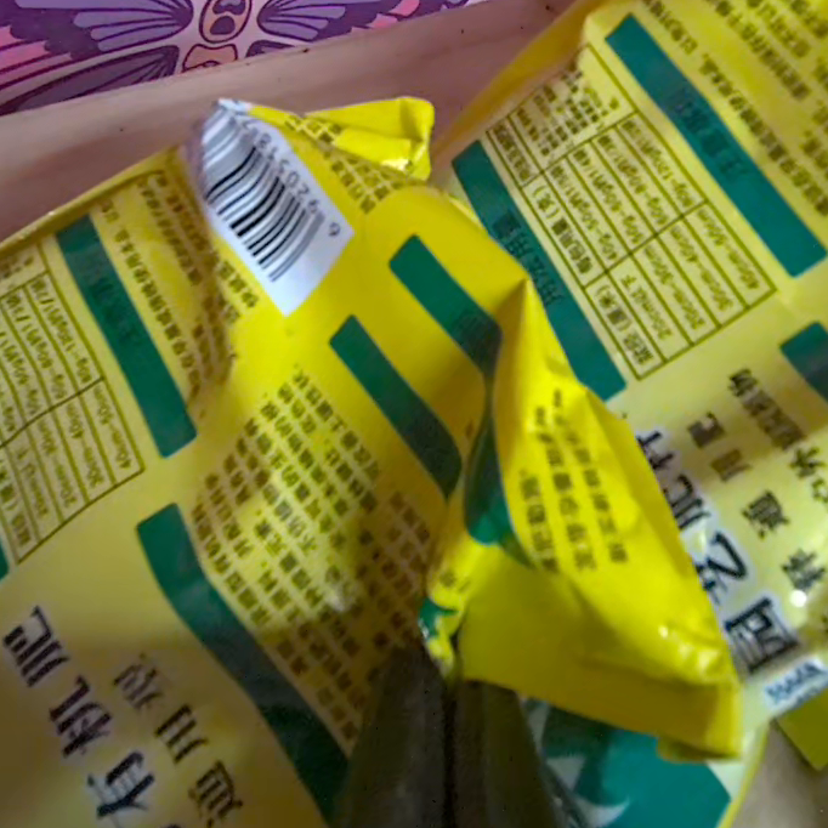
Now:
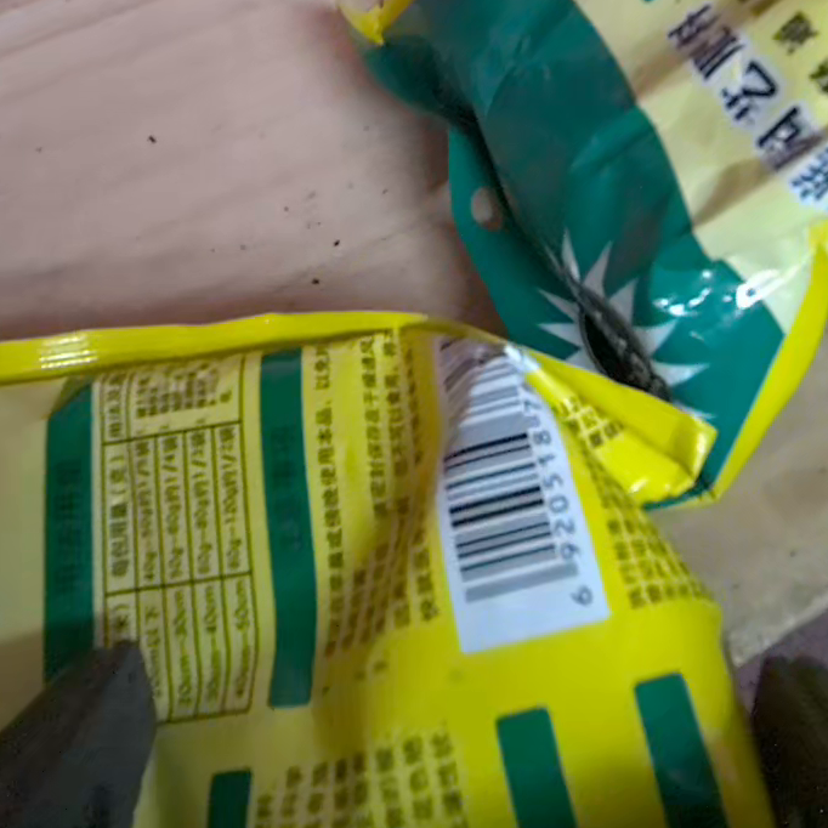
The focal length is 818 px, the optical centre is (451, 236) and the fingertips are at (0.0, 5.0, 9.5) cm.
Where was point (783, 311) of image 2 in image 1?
[733, 781]
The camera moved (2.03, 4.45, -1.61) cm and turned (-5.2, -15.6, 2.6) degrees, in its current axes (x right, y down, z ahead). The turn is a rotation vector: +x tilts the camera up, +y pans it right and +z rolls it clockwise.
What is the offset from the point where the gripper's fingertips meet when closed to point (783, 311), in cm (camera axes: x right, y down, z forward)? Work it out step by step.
In image 1: (733, 781)
Lens distortion: small
Corrected for the turn = (733, 781) rotated by (5.2, 15.6, -2.6) degrees = (1016, 730)
Parallax in y = 730 - 311 = 419 px
Pixels from centre = 730 - 236 = 494 px
Depth = (focal length · move down - pixels from centre · move ahead) / parallax = (818 · 4.45 - 494 · (-1.61)) / 419 = (3640.1 - (-795.34)) / 419 = 4435.44 / 419 = 10.6 cm
Right of the camera = (x - centre x) · depth / focal length = (783 - 451) · 10.6 / 818 = 4.3 cm
Down from the camera = (y - centre y) · depth / focal length = (311 - 236) · 10.6 / 818 = 1.0 cm
Offset = (right, down, depth) - fingertips = (4.3, 1.0, 10.6) - (0.0, 5.0, 9.5) = (4.3, -4.0, 1.1) cm
Between the fingers? no
